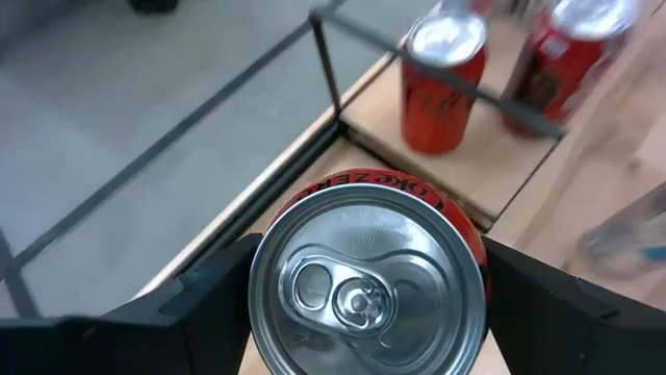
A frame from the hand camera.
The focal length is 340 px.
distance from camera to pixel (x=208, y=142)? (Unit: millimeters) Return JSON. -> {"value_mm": 1554}
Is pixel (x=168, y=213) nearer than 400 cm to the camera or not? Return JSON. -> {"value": true}
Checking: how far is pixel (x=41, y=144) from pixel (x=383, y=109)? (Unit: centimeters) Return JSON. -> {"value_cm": 205.5}
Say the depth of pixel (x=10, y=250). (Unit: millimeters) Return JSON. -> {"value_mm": 1448}
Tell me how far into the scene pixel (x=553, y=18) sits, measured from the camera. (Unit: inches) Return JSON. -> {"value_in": 9.4}
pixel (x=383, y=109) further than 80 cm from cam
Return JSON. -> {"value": false}
